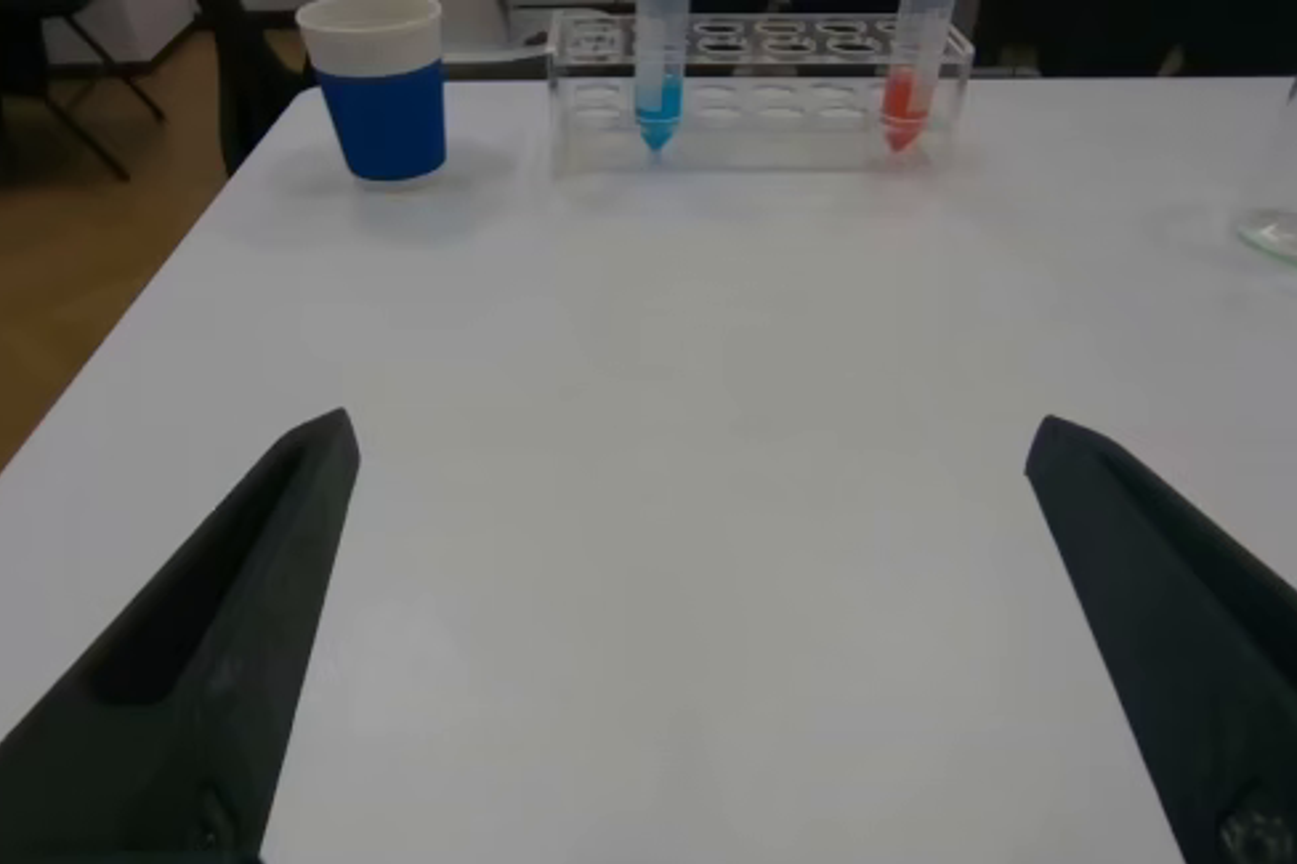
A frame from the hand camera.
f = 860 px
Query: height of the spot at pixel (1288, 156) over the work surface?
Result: 5.0 cm.
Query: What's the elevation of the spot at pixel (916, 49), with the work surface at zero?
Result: 6.6 cm.
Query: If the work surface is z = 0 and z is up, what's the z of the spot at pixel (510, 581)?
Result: 0.0 cm.
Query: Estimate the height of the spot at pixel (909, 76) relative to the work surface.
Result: 5.1 cm.
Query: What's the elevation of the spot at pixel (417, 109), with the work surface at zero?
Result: 4.5 cm.
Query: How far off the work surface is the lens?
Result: 22.6 cm.
